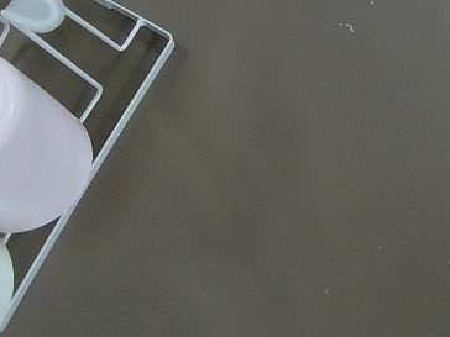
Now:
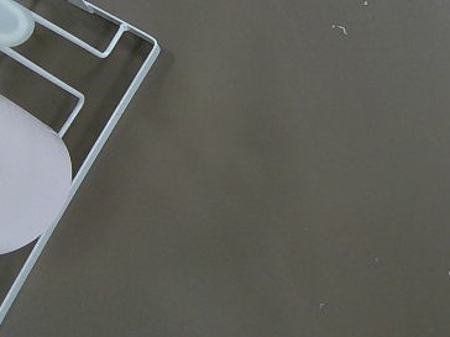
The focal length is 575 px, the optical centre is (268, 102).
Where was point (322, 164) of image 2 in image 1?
[328, 156]
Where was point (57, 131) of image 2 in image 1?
[78, 117]
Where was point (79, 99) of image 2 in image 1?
[98, 89]
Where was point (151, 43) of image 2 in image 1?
[166, 38]
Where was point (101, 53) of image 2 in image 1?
[119, 46]
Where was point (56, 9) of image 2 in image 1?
[76, 4]
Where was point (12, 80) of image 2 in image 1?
[34, 71]
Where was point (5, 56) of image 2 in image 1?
[31, 45]
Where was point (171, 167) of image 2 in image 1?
[183, 156]
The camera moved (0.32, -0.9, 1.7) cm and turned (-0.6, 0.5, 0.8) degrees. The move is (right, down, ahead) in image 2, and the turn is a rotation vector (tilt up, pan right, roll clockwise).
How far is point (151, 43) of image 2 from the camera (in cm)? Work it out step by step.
In image 1: (166, 38)
Lens distortion: small
Without the rotation = (166, 38) rotated by (0.6, -0.5, -0.8) degrees = (160, 33)
Disparity in y = 33 - 43 = -10 px
Pixels from centre = 33 - 102 = -69 px
Depth = (focal length * move down - pixels from centre * move ahead) / disparity = (575 * (-0.9) - (-69) * 1.7) / (-10) = (-517.5 - (-117.3)) / (-10) = -400.2 / (-10) = 40.0 cm
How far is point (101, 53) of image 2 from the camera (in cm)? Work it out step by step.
In image 1: (119, 46)
Lens distortion: small
Without the rotation = (119, 46) rotated by (0.6, -0.5, -0.8) degrees = (113, 42)
Disparity in x = 113 - 101 = 12 px
Pixels from centre = 113 - 268 = -155 px
Depth = (focal length * move right - pixels from centre * move ahead) / disparity = (575 * 0.32 - (-155) * 1.7) / 12 = (184 - (-263.5)) / 12 = 447.5 / 12 = 37.3 cm
